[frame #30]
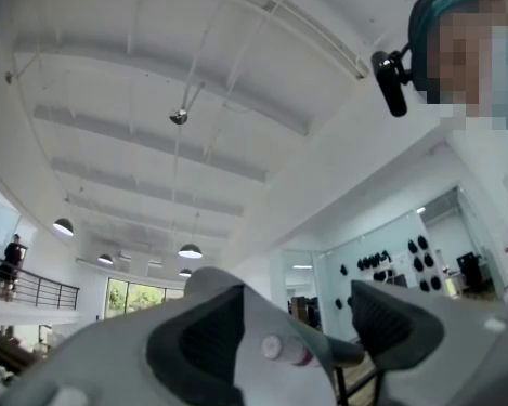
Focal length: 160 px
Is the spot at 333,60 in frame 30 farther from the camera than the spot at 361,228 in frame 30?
no

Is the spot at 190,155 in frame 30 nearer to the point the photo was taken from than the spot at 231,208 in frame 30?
yes

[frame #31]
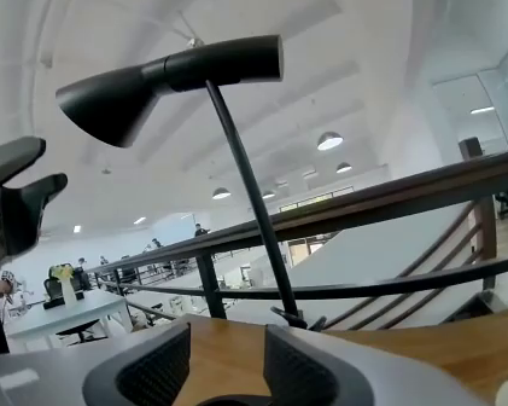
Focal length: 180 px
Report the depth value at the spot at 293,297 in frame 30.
About 2.07 metres.

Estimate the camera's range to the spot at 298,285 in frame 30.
It's about 3.66 metres away.

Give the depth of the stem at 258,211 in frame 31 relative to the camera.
The camera is 0.16 metres from the stem at 258,211 in frame 31.

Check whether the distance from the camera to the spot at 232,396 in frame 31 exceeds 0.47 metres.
no

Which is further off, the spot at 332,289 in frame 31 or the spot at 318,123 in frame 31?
The spot at 318,123 in frame 31, I'd say.

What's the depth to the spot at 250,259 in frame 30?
The depth is 3.88 metres.

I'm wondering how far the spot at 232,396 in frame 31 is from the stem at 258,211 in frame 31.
My estimate is 0.31 metres.

